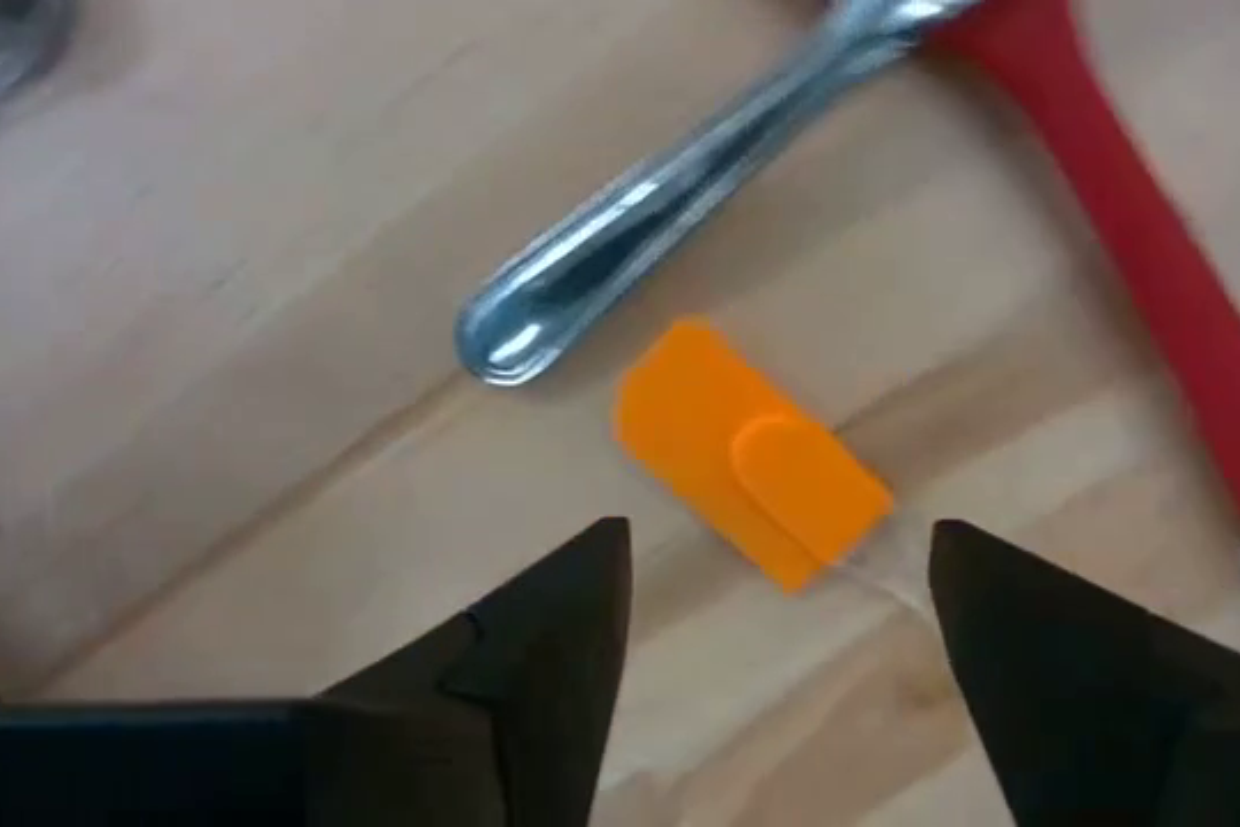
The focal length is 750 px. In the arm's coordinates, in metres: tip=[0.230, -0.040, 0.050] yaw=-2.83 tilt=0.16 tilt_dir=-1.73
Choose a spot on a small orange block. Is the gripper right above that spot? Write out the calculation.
Small orange block: pixel (745, 469)
Spot straight below the gripper: (749, 468)
Offset right in the image ~ -0.001 m
Offset up in the image ~ 0.000 m
Image right, in the arm's axes = (cos(yaw), sin(yaw)) = (cos(-2.83), sin(-2.83)) = (-0.952, -0.307)
Image up, in the arm's axes = (-sin(yaw), cos(yaw)) = (0.307, -0.952)
Move = offset right * image right + offset up * image up = -0.001 * (-0.952, -0.307) + 0.000 * (0.307, -0.952) = (0.001, 0.000) m
New position = tip + move = (0.230, -0.040) + (0.001, 0.000) = (0.231, -0.040) m
Distance to move = sqrt(0.001**2 + 0.000**2) = 0.001 m
Lined up (within 0.02 m)? 0.001 < 0.02, so yes
